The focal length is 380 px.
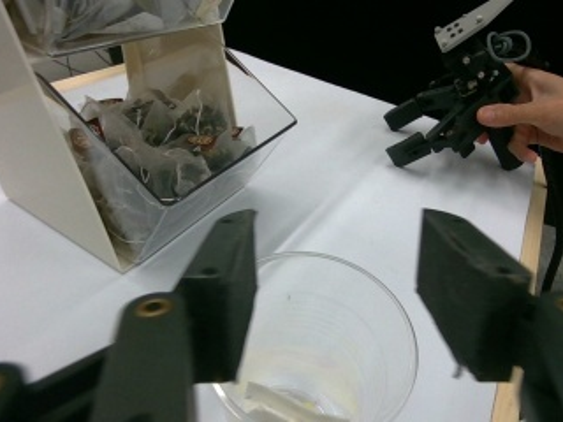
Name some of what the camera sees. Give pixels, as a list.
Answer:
- tea-bag dispenser [173,148]
- clear plastic cup [322,340]
- tea bag [287,398]

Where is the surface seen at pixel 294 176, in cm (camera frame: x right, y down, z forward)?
(1.3, -3.2, 36.0)

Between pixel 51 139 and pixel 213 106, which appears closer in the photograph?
pixel 51 139

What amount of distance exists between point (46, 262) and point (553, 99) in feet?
1.362

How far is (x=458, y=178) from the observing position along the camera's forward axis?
0.385 m

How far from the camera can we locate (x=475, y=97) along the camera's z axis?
0.342 meters

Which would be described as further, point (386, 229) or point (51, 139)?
point (386, 229)

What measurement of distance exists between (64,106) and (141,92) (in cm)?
11.2

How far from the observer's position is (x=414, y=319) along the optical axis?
245 mm

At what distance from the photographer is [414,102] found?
0.426 meters

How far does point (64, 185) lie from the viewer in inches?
9.17

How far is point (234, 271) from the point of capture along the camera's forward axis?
0.078 m

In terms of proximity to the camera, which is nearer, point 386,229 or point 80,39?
point 80,39

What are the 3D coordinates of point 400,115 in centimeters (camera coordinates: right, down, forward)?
(13.9, -11.2, 43.7)

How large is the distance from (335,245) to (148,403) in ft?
0.819

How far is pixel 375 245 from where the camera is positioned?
0.296 metres

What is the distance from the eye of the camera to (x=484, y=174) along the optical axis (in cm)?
39.6

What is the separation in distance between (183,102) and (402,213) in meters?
0.202
